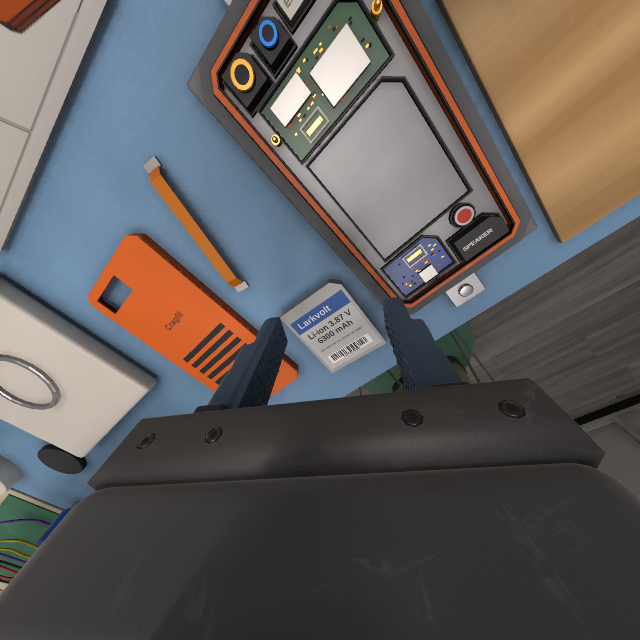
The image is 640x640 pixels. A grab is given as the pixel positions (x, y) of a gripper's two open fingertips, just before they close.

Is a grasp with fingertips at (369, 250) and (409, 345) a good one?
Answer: No

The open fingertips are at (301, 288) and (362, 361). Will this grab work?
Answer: Yes

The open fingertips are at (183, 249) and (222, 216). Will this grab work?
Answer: Yes

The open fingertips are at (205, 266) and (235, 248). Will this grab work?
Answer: Yes

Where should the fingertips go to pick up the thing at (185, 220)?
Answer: [[184, 243], [217, 220]]

